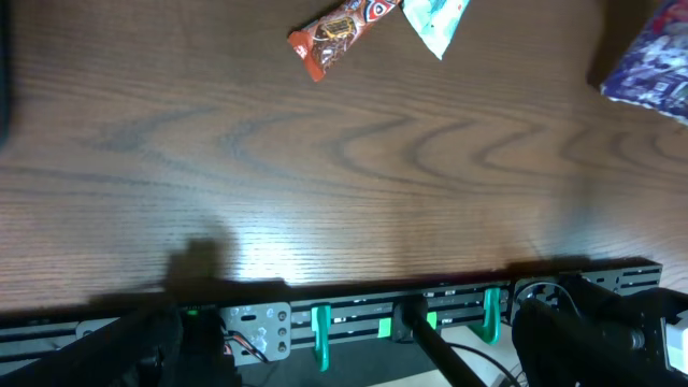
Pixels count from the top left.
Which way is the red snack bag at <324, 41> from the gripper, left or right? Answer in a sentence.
To grasp the red snack bag at <324, 41>, the jaws have to slide left.
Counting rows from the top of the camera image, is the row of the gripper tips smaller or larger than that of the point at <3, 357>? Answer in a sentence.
The row number is smaller for the gripper tips.
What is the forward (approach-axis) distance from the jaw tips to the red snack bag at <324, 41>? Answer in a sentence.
For the fingertips to be even with the red snack bag at <324, 41>, the arm must advance 31.1 cm.
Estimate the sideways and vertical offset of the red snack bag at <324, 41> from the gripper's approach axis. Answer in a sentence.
Aligning the claw with the red snack bag at <324, 41> in gripper coordinates takes 2.3 cm to the left and 5.6 cm up.
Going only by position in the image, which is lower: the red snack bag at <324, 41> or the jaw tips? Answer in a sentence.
The jaw tips are lower in the image.
